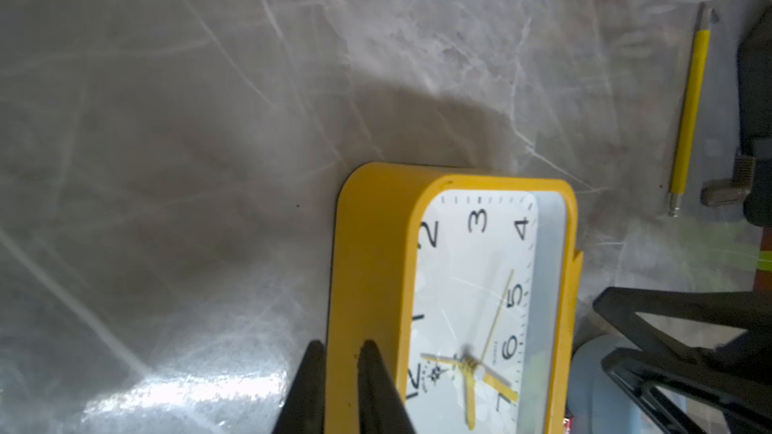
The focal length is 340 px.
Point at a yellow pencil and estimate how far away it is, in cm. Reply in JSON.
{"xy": [702, 38], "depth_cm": 30.2}
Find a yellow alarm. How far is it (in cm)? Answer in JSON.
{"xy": [457, 260], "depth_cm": 12.9}
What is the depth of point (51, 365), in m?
0.09
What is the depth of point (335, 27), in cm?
12.8
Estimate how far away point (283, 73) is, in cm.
11.9
